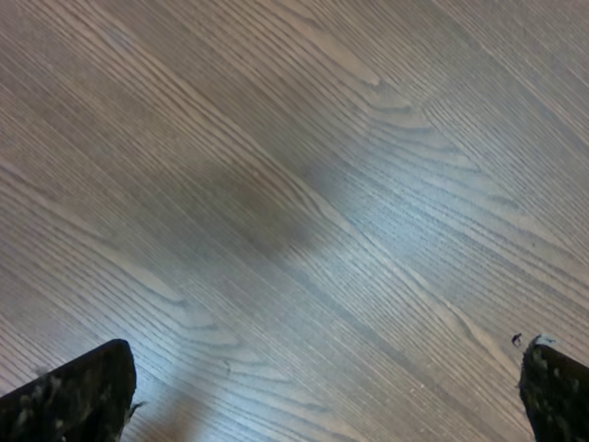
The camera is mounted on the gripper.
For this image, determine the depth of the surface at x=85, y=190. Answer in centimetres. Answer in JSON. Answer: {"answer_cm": 38.8}
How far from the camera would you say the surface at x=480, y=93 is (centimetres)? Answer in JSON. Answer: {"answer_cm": 37.2}
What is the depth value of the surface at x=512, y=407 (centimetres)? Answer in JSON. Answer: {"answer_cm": 40.0}
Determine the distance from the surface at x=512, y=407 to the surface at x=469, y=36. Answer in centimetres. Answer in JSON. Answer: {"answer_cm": 38.2}
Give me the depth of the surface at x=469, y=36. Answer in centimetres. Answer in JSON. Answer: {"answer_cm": 36.8}
